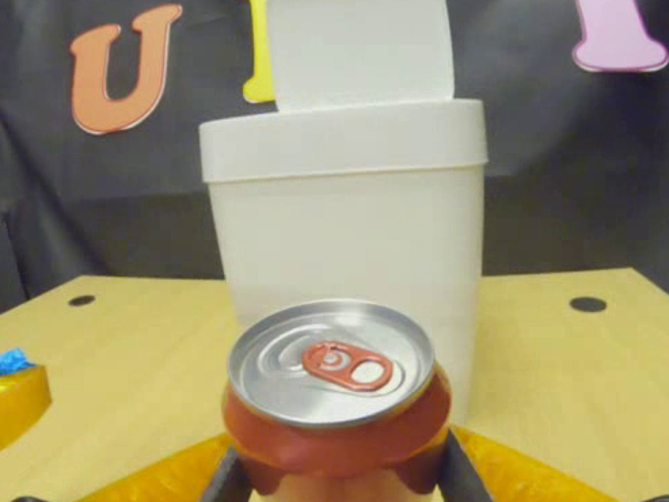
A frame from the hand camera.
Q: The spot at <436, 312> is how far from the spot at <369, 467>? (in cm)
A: Close to 20.0 centimeters.
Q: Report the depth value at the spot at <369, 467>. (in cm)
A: About 9.6 centimeters from the camera.
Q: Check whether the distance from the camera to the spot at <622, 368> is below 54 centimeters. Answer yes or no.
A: Yes.
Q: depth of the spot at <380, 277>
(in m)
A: 0.282 meters.
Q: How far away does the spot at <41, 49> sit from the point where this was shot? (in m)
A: Roughly 0.765 meters from the viewpoint.
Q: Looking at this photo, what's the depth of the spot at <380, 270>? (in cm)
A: I'd estimate 28.0 centimeters.
